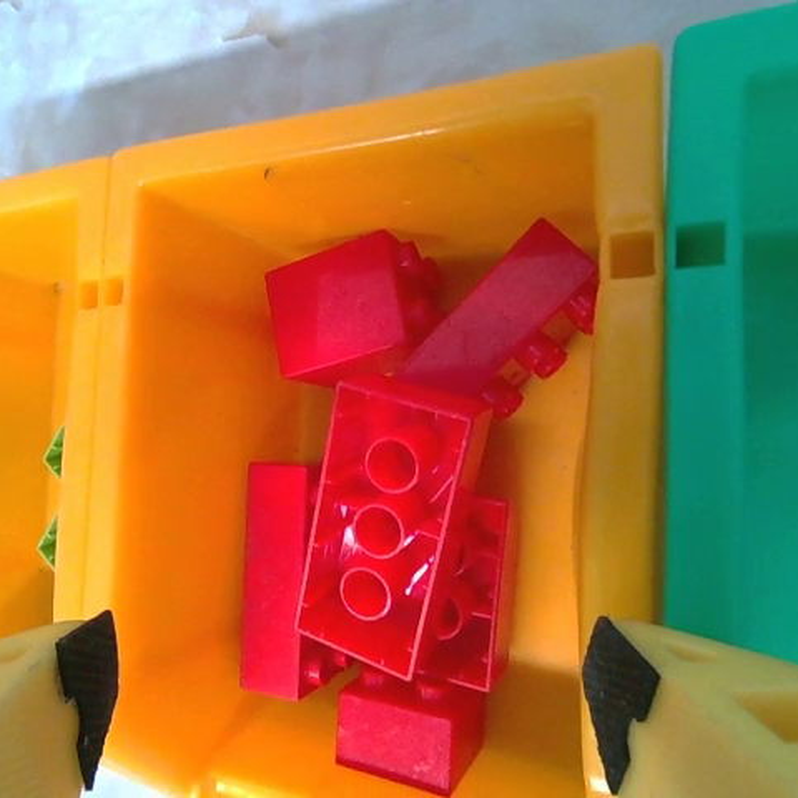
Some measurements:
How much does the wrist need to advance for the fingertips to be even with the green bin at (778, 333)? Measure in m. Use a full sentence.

Moving straight along its axis, the tool tip reaches the level of the green bin at (778, 333) after 0.079 meters.

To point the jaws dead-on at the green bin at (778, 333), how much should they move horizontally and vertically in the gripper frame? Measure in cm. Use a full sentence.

To line the gripper up with the green bin at (778, 333) in its own frame, it should move 10.4 centimeters right and 2.0 centimeters up.

